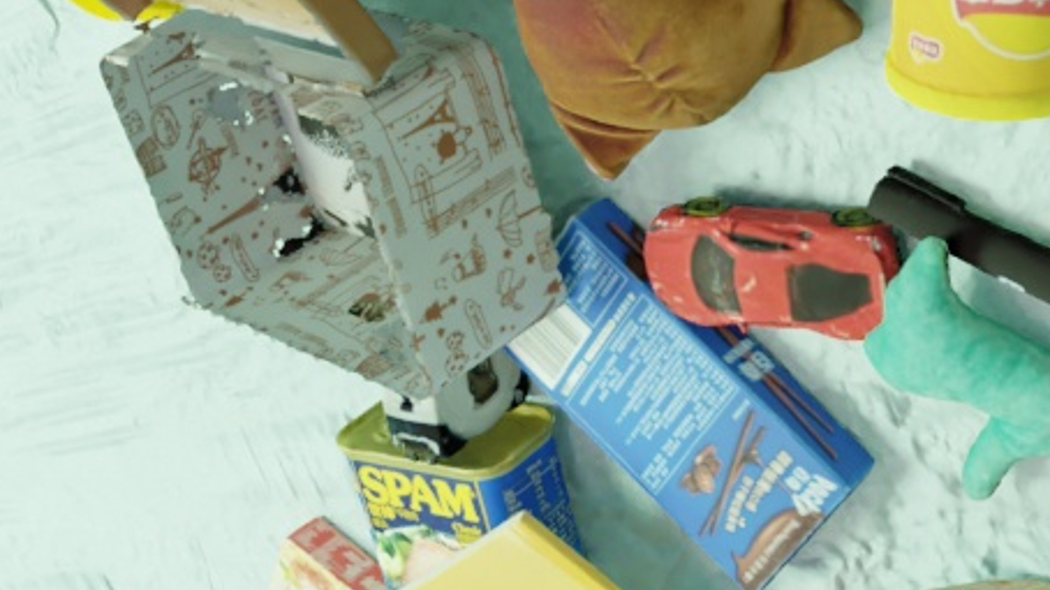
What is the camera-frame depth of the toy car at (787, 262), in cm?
80.7
